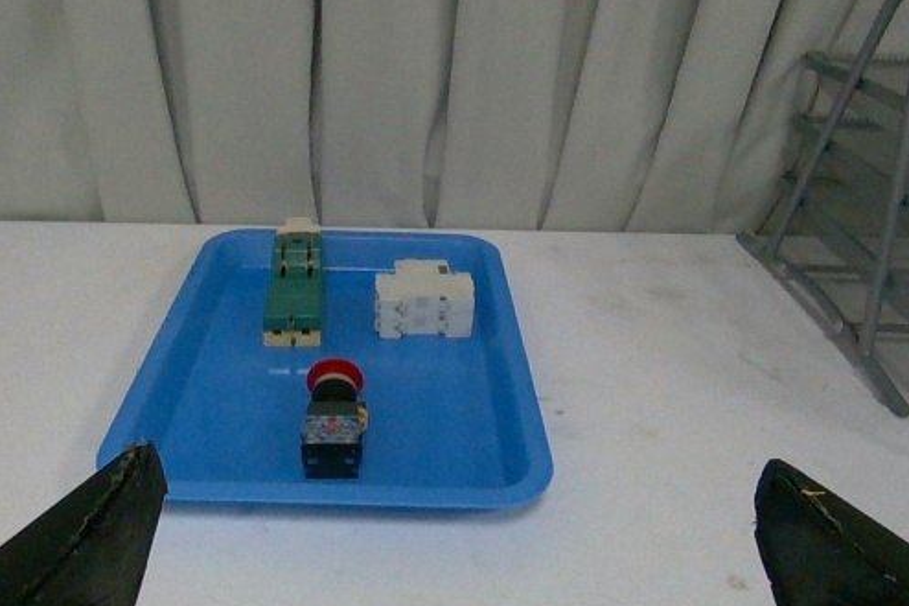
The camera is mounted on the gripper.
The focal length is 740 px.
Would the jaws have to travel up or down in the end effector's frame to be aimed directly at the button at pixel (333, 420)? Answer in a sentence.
In the end effector's frame, pointing straight at the button at pixel (333, 420) requires the gripper to move down.

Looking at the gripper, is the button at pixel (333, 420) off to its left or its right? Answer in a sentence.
I'd say left.

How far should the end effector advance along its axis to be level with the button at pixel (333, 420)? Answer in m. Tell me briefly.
The button at pixel (333, 420): 0.276 m.

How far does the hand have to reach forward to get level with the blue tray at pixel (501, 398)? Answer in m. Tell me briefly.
0.322 m along the approach axis.

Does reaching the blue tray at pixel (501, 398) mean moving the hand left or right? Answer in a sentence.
Pretty sure it's right.

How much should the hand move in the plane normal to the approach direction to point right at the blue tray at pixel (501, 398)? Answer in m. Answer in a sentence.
Go 0.074 m to the right and 0.240 m down.

